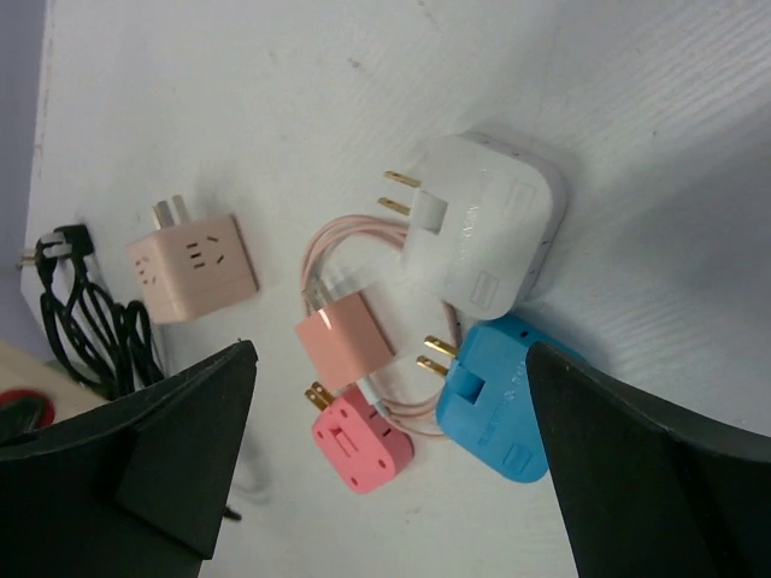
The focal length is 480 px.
1. Getting the blue adapter at 486,412 to the pink charger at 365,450 means moving it which way on screen, right or left?
left
2. In the frame, is the grey-white adapter at 486,213 to the right or to the left of the pink charger?
right
3. Ignoring horizontal offset, is the pink charger down or up from the grey-white adapter at 486,213 in the frame?
down
4. Up or down in the image: which way must the blue adapter at 486,412 move to reach the grey-white adapter at 486,213?
up
